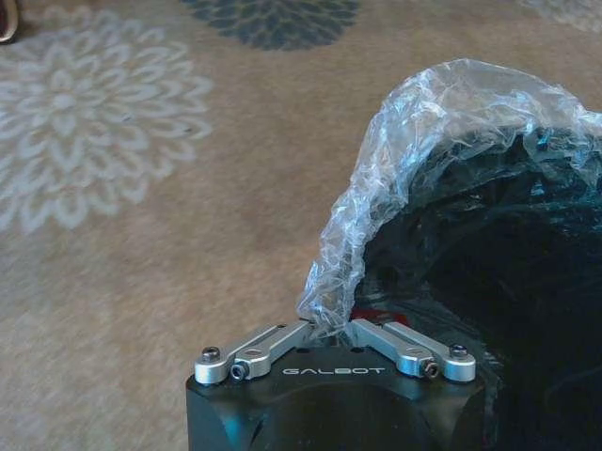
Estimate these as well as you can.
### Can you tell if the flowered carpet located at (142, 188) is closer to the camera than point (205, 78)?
yep

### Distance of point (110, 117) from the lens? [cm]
57.4 centimeters

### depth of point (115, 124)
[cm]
57.0 centimeters

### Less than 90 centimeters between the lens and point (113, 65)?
yep

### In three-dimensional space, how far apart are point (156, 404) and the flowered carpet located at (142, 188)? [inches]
11.4 inches

